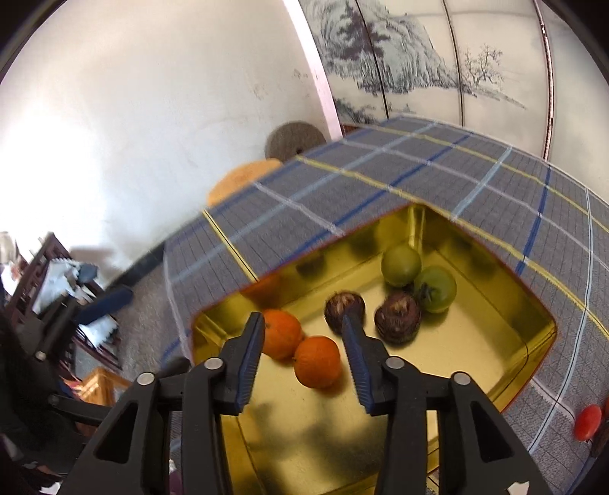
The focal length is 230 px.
The camera's distance to the spot at pixel (442, 163) comes out to 31.9 cm.
The distance from the spot at pixel (292, 136) to the spot at pixel (405, 89) is 84.1 cm.
The distance from the camera to the spot at pixel (175, 205) is 143.3 cm.
In this image, the depth of the spot at pixel (401, 388) is roughly 6.2 cm.
Of the spot at pixel (303, 399) and the spot at pixel (292, 136), the one farther from the camera is the spot at pixel (292, 136).
In this photo, of the spot at pixel (378, 419) and the spot at pixel (405, 89), the one closer to the camera is the spot at pixel (378, 419).
Between the spot at pixel (175, 205) and the spot at pixel (401, 388), the distance is 170.9 cm.
